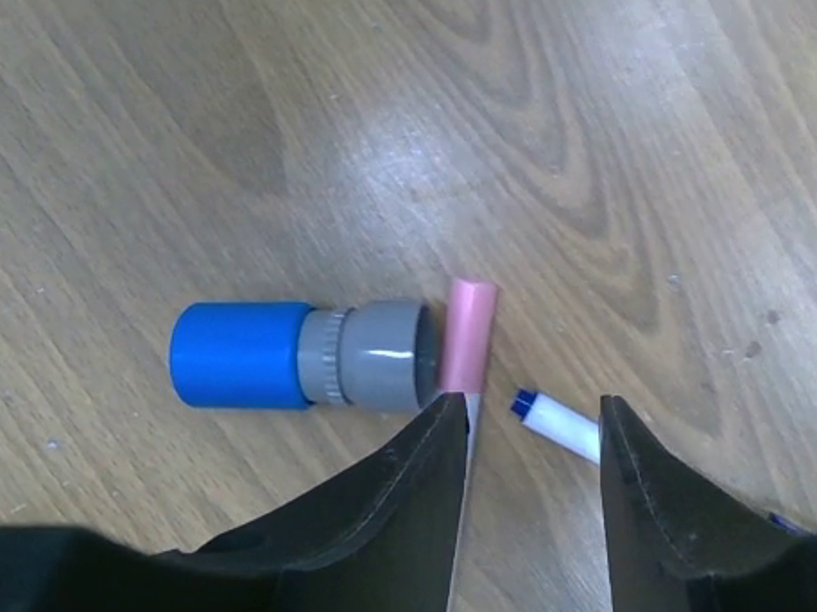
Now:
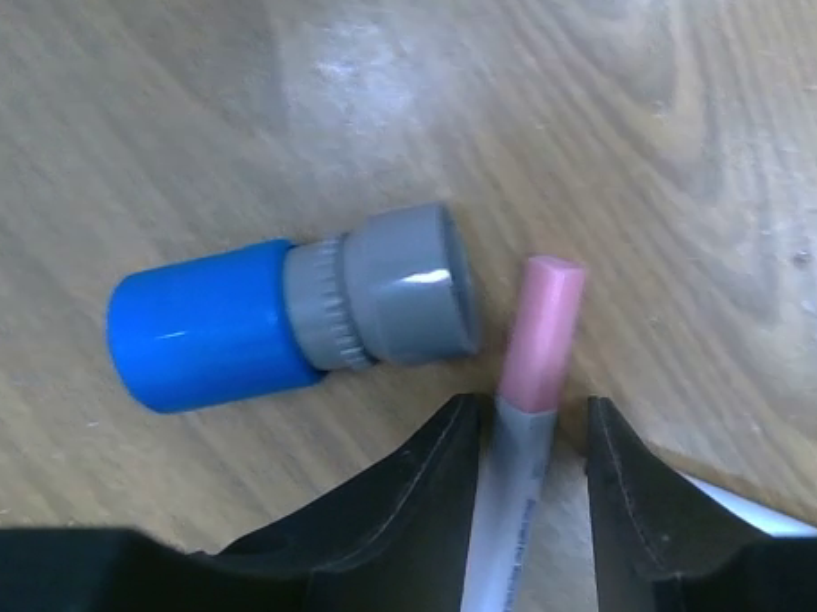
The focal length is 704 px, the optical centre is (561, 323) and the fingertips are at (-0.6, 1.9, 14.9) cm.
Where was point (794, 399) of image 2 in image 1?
[678, 395]
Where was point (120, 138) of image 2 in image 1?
[169, 201]
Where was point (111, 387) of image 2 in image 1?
[155, 385]
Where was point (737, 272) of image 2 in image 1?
[623, 293]
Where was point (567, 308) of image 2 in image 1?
[487, 319]
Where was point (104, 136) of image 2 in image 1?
[158, 200]
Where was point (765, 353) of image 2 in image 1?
[651, 357]
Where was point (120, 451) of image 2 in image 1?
[155, 436]
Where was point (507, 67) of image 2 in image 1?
[445, 147]
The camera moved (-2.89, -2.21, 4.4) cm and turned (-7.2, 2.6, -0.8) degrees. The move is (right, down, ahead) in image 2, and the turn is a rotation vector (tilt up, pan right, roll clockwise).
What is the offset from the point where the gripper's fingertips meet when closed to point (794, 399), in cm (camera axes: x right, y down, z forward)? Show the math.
Match in image 1: (678, 395)
Lens distortion: small
Corrected for the turn = (678, 395) rotated by (7.2, -2.6, 0.8) degrees = (644, 307)
Disparity in x = 644 - 794 = -150 px
Pixels from centre = 644 - 561 = 83 px
Depth = (focal length × move right - pixels from centre × move ahead) / disparity = (704 × (-2.89) - 83 × 4.4) / (-150) = (-2034.56 - 365.2) / (-150) = -2399.76 / (-150) = 16.0 cm
Right of the camera = (x - centre x) × depth / focal length = (794 - 561) × 16.0 / 704 = 5.3 cm
Down from the camera = (y - centre y) × depth / focal length = (399 - 323) × 16.0 / 704 = 1.7 cm
From the fingertips = (right, down, depth) - fingertips = (5.3, 1.7, 16.0) - (-0.6, 1.9, 14.9) = (5.9, -0.2, 1.1) cm
Is that point where the fingertips would close? no
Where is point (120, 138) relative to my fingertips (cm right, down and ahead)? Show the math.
Match in image 1: (169, 201)
Lens distortion: small
Corrected for the turn = (169, 201) rotated by (7.2, -2.6, 0.8) degrees = (115, 96)
Disparity in y = 96 - 138 = -42 px
Pixels from centre = 96 - 323 = -227 px
Depth = (focal length × move down - pixels from centre × move ahead) / disparity = (704 × (-2.21) - (-227) × 4.4) / (-42) = (-1555.84 - (-998.8)) / (-42) = -557.04 / (-42) = 13.3 cm
Right of the camera = (x - centre x) × depth / focal length = (120 - 561) × 13.3 / 704 = -8.3 cm
Down from the camera = (y - centre y) × depth / focal length = (138 - 323) × 13.3 / 704 = -3.5 cm
From the fingertips = (right, down, depth) - fingertips = (-8.3, -3.5, 13.3) - (-0.6, 1.9, 14.9) = (-7.7, -5.4, -1.6) cm
Is that point where the fingertips would close? no
